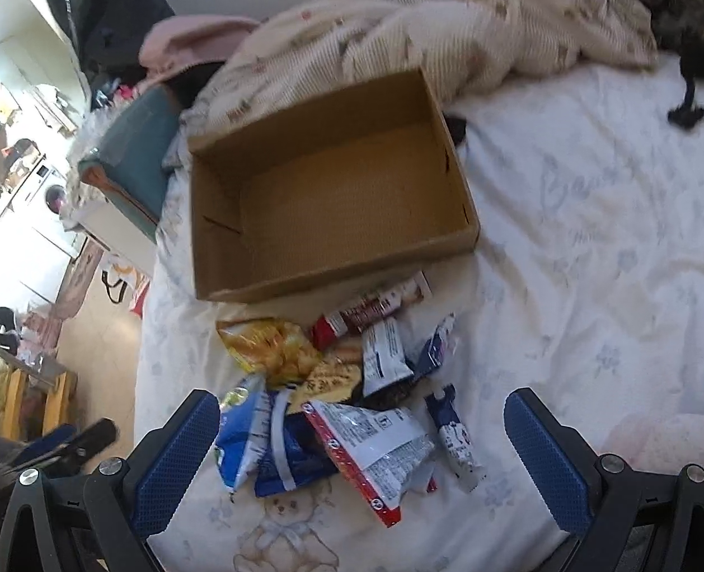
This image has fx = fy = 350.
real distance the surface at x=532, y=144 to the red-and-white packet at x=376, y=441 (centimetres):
39.6
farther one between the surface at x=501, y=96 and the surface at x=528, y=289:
surface at x=501, y=96
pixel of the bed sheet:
x=628, y=268
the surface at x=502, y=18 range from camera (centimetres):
37.0
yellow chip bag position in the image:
x=270, y=346
